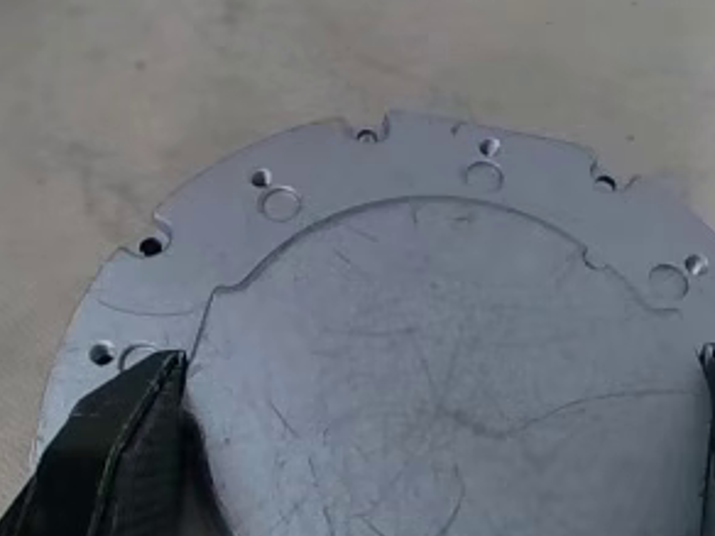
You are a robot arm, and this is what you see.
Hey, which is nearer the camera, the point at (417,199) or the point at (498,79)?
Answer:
the point at (417,199)
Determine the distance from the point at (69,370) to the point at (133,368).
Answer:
approx. 1.2 centimetres
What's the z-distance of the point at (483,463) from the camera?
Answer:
approx. 9.9 centimetres
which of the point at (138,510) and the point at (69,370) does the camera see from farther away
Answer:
the point at (69,370)
